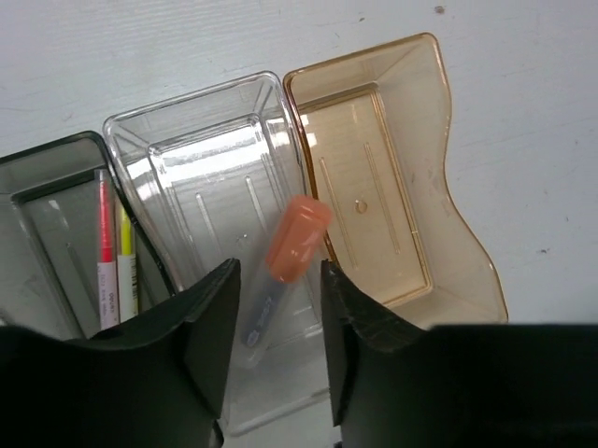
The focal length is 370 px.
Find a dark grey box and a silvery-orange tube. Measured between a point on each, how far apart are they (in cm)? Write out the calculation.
Dark grey box: pixel (56, 210), depth ≈ 21.0 cm
Silvery-orange tube: pixel (285, 271), depth ≈ 18.6 cm
Difference in the image plane ≈ 13.7 cm
Depth difference = 21.0 - 18.6 = 2.4 cm
Straight-line distance = sqrt(difference in the image plane^2 + depth difference^2) = sqrt(13.7^2 + 2.4^2) = 13.9 cm
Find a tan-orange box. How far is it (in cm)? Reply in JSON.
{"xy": [374, 140], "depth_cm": 24.1}
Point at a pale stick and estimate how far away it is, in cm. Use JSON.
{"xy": [124, 246], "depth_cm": 21.4}
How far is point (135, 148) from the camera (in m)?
0.216
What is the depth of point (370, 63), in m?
0.218
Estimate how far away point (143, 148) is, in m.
0.217
